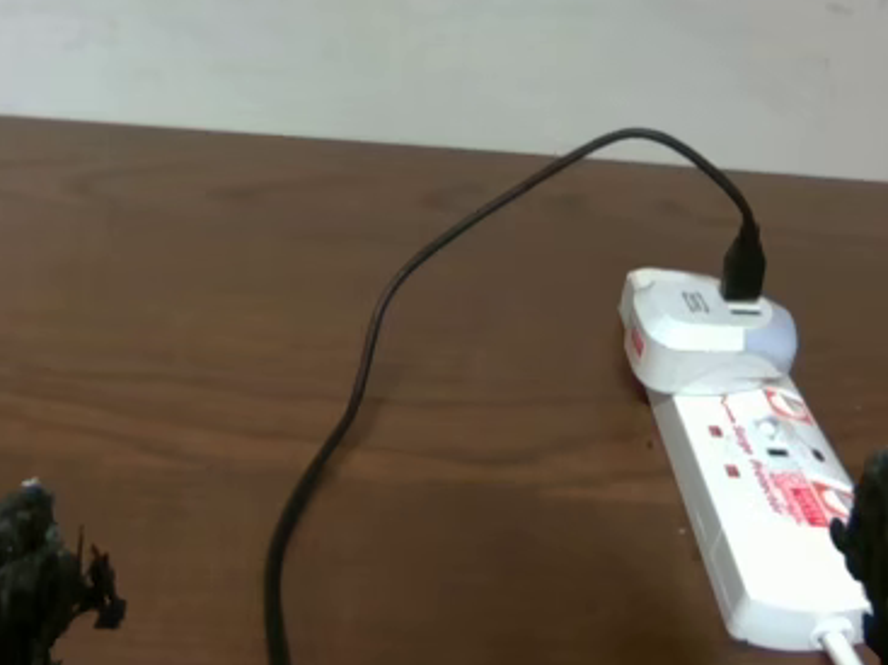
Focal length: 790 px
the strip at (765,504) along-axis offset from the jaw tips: 0.156 m
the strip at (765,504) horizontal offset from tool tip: right: 0.124 m
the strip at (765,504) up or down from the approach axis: down
